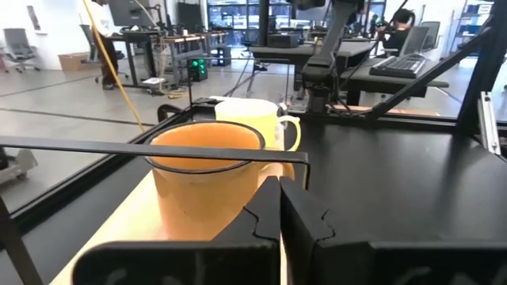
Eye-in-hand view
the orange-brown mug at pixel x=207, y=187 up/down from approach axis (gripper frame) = 1.9 in down
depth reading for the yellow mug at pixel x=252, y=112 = 13.0 in
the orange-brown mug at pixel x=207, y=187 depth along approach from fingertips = 3.4 in
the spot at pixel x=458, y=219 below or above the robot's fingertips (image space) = below
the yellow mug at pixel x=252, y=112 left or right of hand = left
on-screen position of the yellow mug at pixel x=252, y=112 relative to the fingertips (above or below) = above
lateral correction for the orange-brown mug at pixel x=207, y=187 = 1.9 in to the left
